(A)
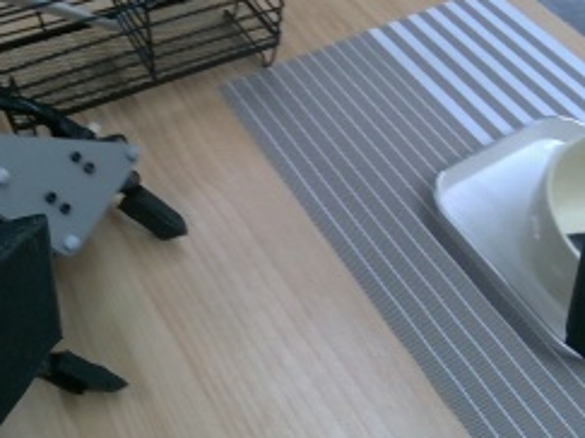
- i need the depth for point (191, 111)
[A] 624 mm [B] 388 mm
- [B]
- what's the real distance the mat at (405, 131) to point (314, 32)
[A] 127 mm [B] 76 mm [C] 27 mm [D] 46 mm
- [A]
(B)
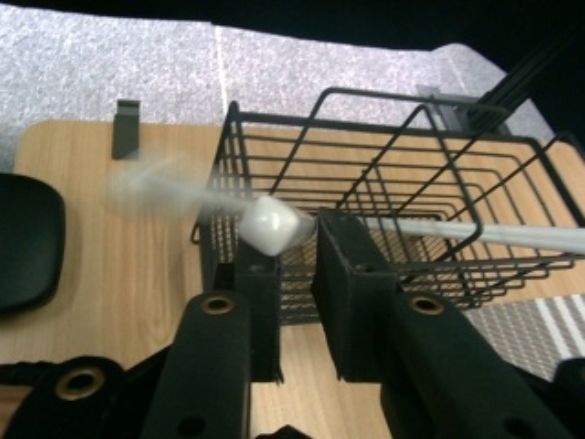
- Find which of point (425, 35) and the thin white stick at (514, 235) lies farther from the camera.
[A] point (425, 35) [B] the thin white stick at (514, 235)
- [A]
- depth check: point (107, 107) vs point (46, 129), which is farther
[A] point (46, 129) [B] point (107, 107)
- [B]
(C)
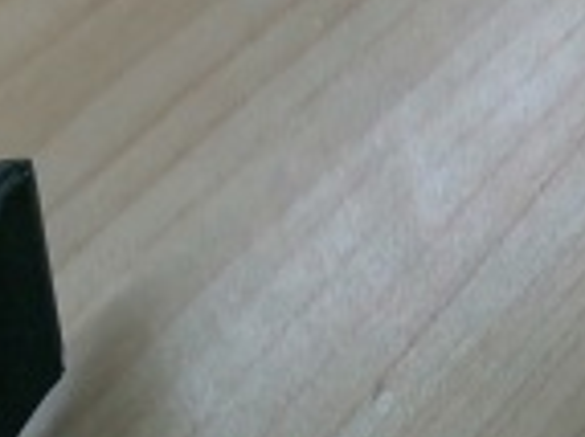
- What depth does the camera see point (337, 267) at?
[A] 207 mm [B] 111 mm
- [B]
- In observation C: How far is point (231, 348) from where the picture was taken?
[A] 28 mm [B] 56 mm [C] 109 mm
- [C]
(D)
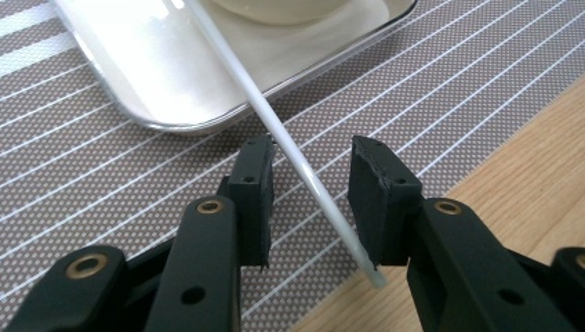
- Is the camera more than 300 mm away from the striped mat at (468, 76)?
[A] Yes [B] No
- [B]
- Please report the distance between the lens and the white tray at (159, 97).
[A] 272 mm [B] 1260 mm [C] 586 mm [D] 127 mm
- [D]
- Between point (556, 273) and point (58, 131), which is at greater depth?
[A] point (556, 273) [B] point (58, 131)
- [B]
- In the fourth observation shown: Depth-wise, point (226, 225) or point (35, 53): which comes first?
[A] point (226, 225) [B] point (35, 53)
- [A]
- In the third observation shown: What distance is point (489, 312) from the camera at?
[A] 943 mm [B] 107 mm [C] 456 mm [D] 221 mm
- [B]
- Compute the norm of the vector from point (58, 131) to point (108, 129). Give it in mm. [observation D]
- 19 mm
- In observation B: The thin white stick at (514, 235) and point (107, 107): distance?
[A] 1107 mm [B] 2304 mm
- [A]
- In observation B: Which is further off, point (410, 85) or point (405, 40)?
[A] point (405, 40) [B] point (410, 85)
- [B]
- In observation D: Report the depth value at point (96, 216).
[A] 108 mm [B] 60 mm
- [A]
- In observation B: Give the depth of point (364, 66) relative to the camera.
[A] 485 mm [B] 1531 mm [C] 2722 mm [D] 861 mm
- [B]
